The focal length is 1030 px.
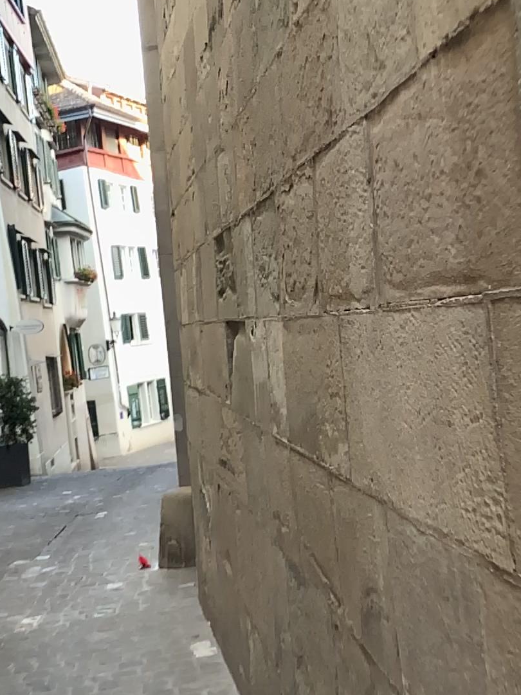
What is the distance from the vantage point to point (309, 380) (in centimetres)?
212

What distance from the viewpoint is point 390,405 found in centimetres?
153

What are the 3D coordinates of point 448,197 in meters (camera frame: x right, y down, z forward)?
(0.22, -0.18, 1.23)

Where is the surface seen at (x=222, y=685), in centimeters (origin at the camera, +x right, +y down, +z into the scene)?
(-14, 125, 392)

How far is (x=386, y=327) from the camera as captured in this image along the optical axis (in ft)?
5.02

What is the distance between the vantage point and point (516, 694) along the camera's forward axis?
1.15 metres

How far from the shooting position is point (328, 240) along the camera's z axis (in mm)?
1848

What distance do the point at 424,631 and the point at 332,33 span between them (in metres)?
0.96

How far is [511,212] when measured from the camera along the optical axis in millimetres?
1052

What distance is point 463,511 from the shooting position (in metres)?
1.26

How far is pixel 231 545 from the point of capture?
371 cm

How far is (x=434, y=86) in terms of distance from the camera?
1243mm

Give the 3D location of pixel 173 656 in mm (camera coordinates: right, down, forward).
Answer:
(-360, 1272, 4350)
